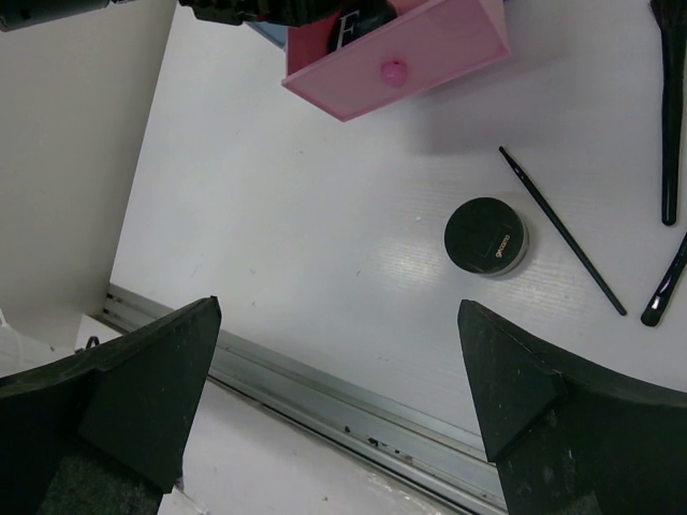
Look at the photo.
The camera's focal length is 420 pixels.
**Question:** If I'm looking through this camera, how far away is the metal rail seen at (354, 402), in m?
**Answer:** 0.419 m

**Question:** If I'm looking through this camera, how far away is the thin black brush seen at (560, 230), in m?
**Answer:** 0.322 m

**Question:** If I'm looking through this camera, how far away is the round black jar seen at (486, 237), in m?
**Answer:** 0.331 m

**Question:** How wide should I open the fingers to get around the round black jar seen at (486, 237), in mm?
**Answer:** 65 mm

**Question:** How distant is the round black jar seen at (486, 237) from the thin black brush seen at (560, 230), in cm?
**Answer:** 5.6 cm

